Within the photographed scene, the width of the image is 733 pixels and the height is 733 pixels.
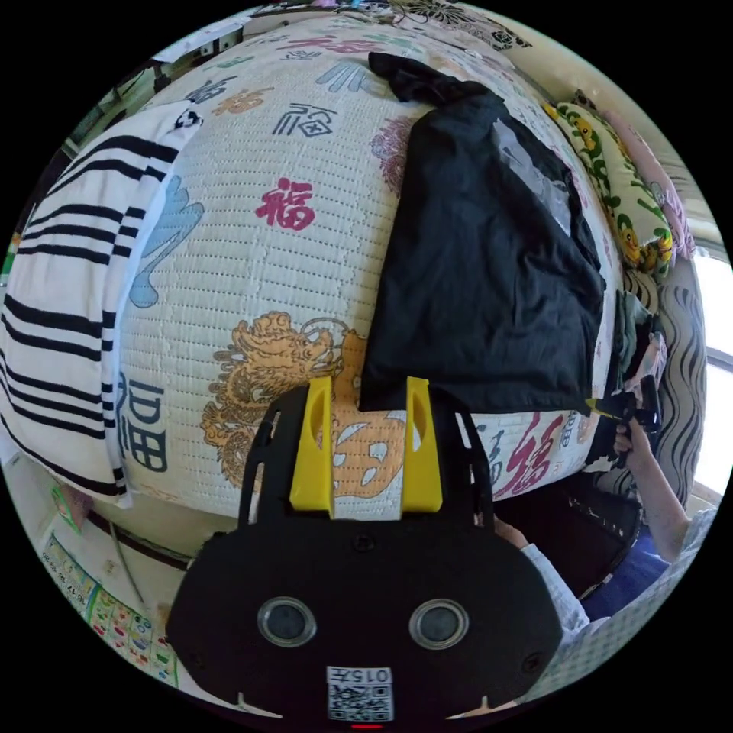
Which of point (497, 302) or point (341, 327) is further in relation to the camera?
point (497, 302)

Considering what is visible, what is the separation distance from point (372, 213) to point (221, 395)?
0.572ft

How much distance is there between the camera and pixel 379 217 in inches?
5.52

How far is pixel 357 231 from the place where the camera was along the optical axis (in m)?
0.14

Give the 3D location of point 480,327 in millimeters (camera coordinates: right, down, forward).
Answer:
(100, -41, 178)

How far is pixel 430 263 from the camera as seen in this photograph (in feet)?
0.51

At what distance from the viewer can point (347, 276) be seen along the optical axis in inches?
5.64

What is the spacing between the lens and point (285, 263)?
4.99 inches

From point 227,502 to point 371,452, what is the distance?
13.3 cm

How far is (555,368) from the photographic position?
227 millimetres

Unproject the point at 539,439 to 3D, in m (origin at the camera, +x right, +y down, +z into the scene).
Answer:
(0.253, 0.101, 0.254)

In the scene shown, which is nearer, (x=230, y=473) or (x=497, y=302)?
(x=230, y=473)

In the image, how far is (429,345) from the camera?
165 millimetres

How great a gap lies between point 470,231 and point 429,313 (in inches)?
3.78

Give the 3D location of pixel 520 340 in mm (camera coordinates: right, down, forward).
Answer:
(161, -35, 197)

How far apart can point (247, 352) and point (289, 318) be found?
3.7 centimetres

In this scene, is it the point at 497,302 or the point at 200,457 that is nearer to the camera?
the point at 200,457

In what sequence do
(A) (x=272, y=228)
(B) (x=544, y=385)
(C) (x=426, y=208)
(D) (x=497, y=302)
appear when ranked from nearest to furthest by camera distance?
(A) (x=272, y=228)
(C) (x=426, y=208)
(D) (x=497, y=302)
(B) (x=544, y=385)

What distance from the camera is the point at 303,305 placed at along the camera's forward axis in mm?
137

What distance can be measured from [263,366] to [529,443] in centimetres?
33.6

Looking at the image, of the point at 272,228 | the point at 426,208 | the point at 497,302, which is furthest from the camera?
the point at 497,302

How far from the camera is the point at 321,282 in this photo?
138mm
